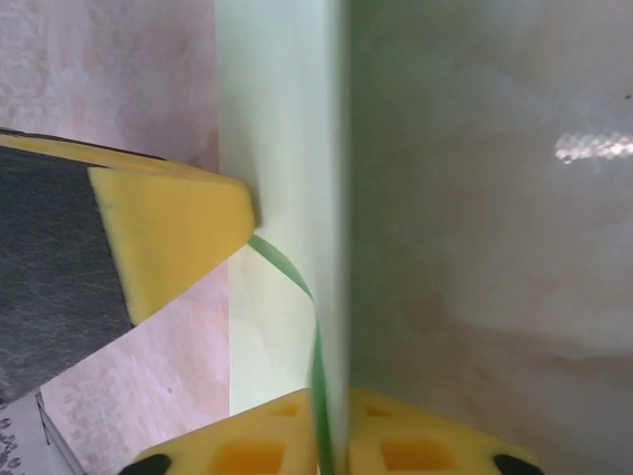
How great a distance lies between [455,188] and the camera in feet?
0.27

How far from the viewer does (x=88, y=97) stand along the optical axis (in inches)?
8.38

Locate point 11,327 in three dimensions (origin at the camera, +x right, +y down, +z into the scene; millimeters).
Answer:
(-57, 17, 82)

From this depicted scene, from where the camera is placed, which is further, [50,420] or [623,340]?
[50,420]

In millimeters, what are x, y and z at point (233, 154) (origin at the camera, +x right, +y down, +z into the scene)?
(-24, -25, 131)

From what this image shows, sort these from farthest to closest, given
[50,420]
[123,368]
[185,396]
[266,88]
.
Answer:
[50,420]
[123,368]
[185,396]
[266,88]

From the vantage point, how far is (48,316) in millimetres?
85

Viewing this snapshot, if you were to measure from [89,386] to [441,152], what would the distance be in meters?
0.35

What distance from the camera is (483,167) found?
7.6 centimetres

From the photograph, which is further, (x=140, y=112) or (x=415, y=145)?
(x=140, y=112)

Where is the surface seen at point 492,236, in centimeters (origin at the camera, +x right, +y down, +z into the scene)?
(3.1, 0.0, 7.7)

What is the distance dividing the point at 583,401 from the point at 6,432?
716 mm

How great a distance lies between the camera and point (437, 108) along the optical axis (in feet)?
0.27

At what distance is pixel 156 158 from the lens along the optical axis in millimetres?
133

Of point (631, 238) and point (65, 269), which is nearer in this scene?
point (631, 238)

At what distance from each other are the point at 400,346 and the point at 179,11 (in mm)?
120

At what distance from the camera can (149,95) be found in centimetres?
16.5

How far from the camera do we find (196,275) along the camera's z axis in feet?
0.35

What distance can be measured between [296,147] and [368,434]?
69 millimetres

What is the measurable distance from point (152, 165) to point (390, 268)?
65 mm

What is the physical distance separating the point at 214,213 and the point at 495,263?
65 mm

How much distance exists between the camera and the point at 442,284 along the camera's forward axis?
0.09 meters

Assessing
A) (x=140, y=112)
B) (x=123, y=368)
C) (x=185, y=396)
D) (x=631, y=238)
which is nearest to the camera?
(x=631, y=238)
